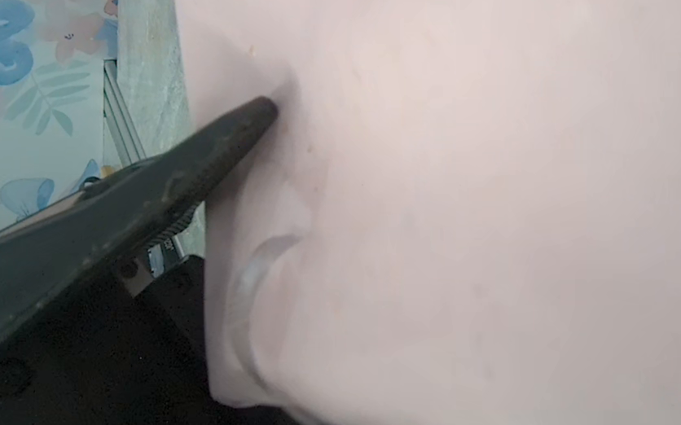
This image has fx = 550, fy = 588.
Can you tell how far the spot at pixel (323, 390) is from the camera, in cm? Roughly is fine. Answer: 9 cm.
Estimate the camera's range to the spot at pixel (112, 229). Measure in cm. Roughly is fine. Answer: 11 cm.
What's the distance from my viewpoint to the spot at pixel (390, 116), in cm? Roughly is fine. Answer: 7 cm.
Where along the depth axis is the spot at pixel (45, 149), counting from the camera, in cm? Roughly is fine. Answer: 75 cm.
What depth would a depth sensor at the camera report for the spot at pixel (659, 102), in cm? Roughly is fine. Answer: 4 cm.
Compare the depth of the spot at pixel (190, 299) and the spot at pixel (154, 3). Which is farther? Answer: The spot at pixel (154, 3).
